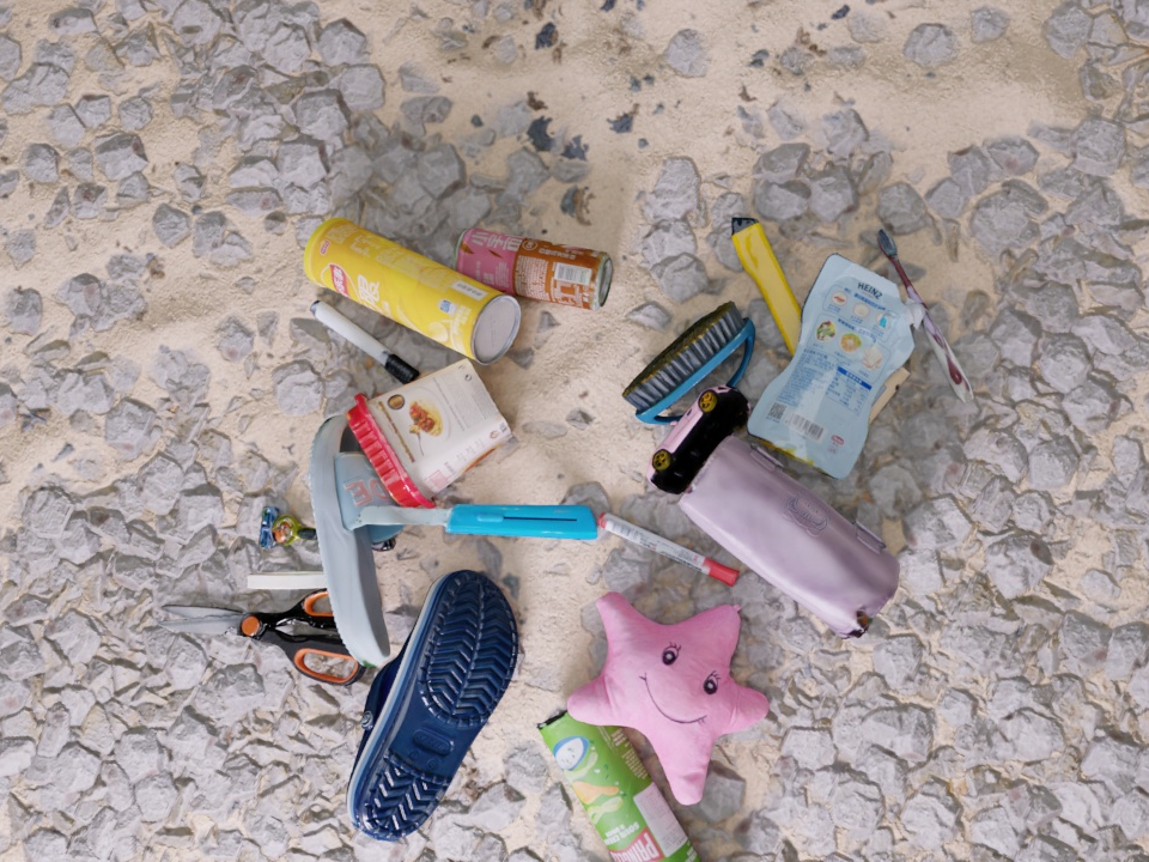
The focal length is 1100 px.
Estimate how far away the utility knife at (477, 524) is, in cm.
102.6
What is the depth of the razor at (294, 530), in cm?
109.0
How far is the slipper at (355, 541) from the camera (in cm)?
103.1
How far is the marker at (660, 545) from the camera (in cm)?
105.7
